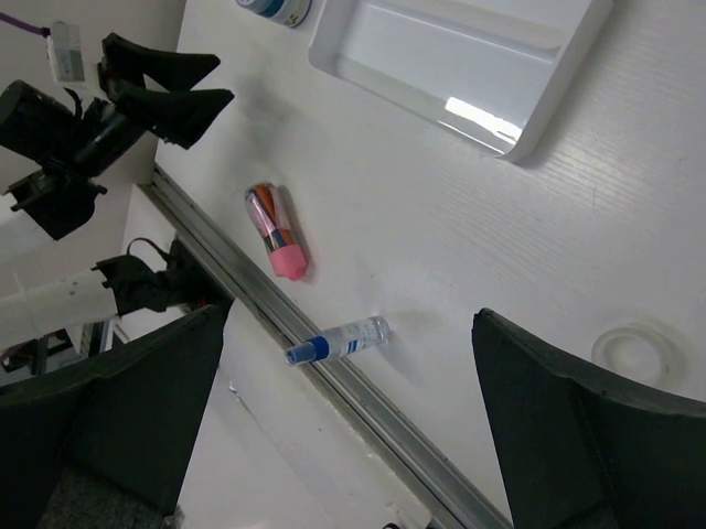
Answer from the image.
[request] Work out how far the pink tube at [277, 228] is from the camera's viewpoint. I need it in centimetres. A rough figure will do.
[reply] The scene depth at the pink tube at [277, 228] is 55 cm.
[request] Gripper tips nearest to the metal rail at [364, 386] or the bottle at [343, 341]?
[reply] Between the metal rail at [364, 386] and the bottle at [343, 341], my fingertips are closest to the bottle.
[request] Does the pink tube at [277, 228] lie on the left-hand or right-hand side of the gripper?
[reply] From the hand's current position, the pink tube at [277, 228] is to the left.
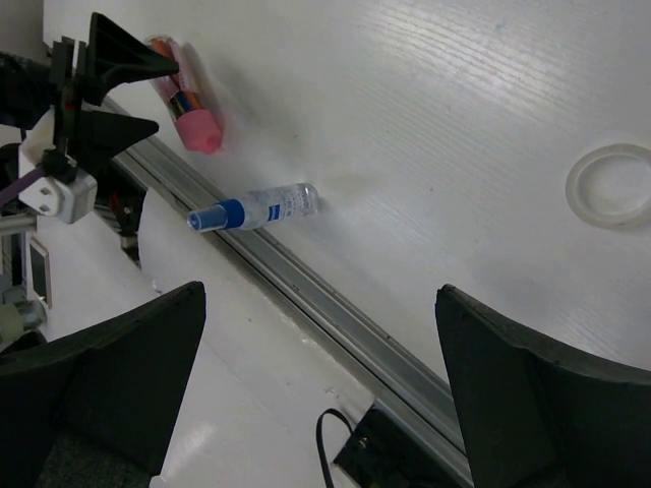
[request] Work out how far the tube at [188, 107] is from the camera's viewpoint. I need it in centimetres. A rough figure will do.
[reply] The scene depth at the tube at [188, 107] is 42 cm.
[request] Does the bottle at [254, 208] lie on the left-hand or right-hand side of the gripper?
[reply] From the hand's current position, the bottle at [254, 208] is to the left.
